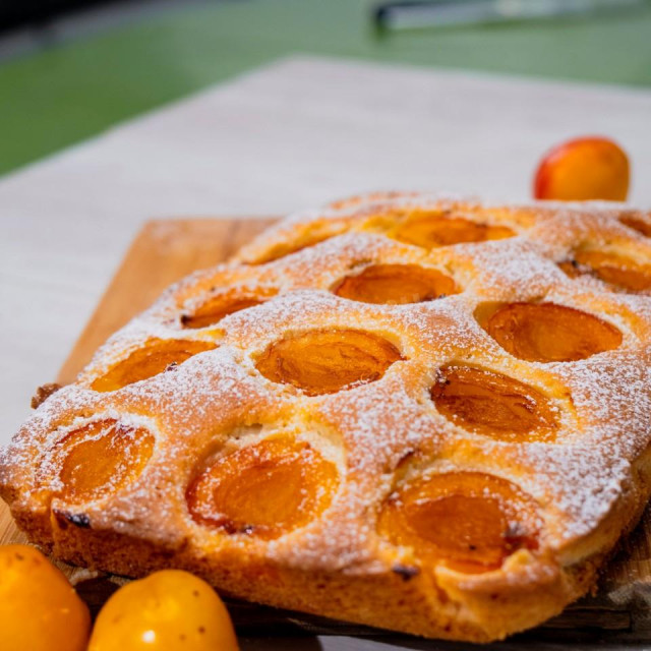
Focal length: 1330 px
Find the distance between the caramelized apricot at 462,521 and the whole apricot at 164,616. About 0.084 m.
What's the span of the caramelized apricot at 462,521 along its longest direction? About 0.043 m.
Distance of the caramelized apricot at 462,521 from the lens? About 0.362 m.
